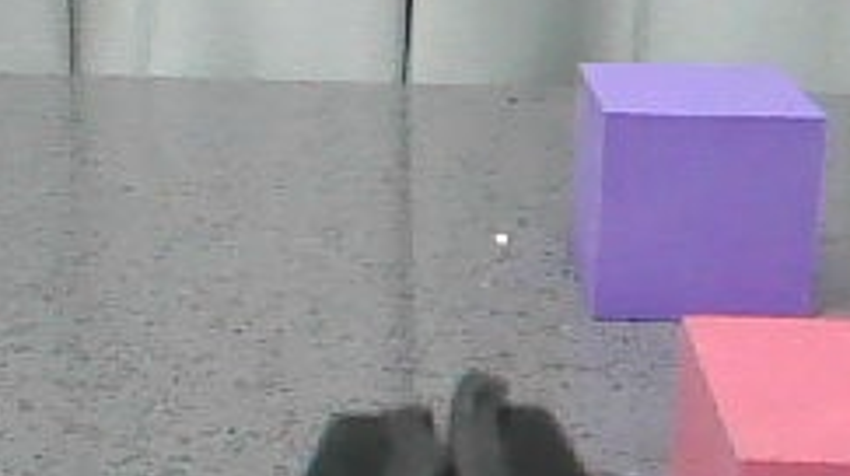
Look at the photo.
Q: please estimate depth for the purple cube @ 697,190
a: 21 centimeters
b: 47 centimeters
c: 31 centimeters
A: b
